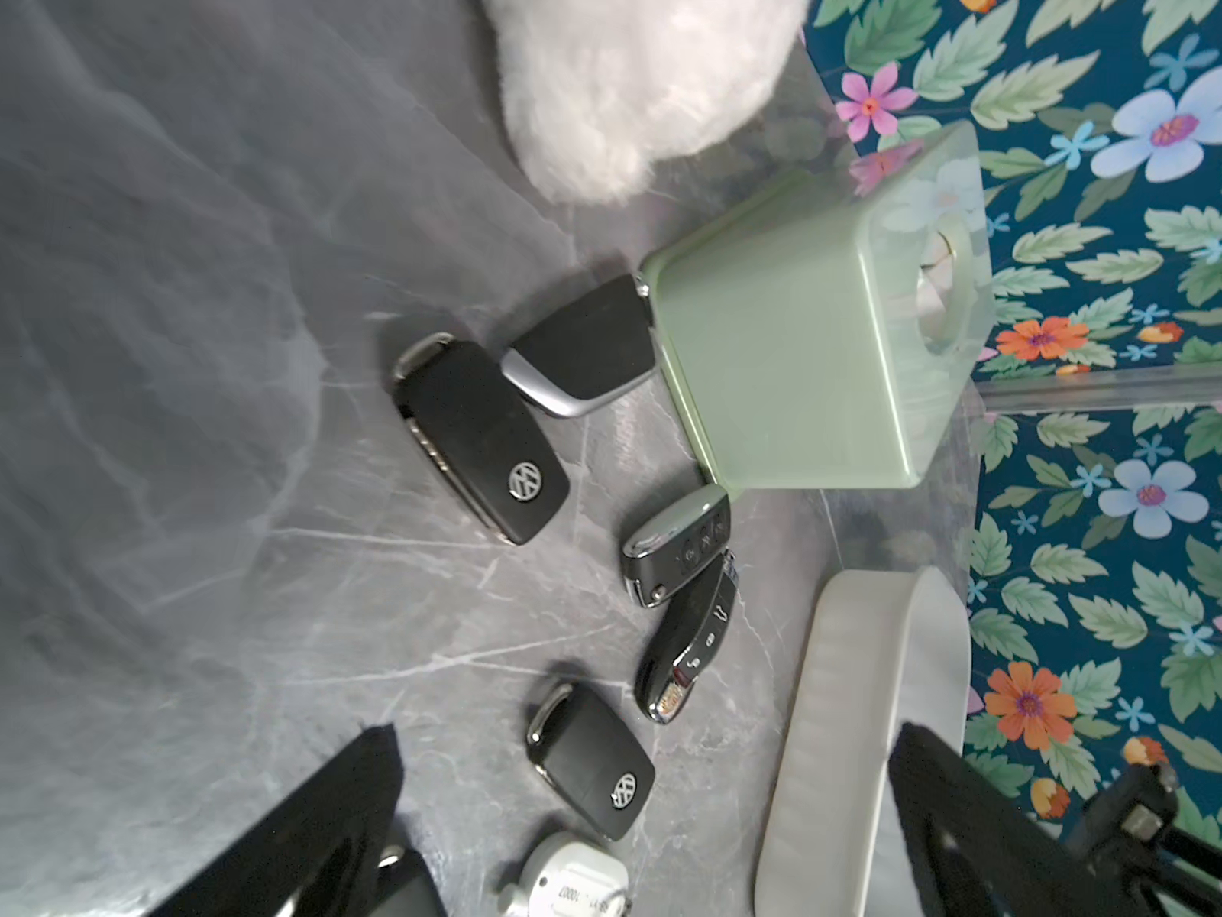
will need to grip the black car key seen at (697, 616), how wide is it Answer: 3 centimeters.
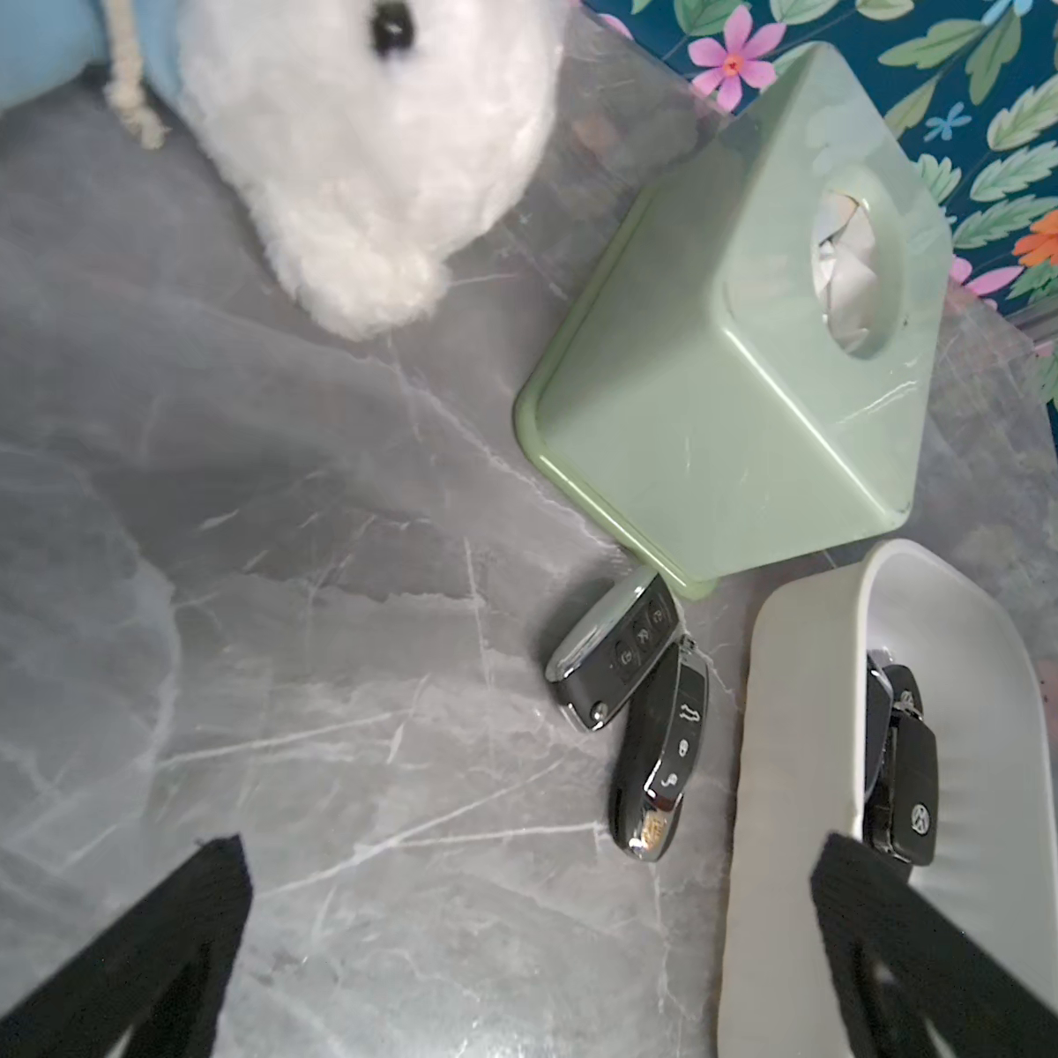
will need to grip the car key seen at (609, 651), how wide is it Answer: 3 centimeters.
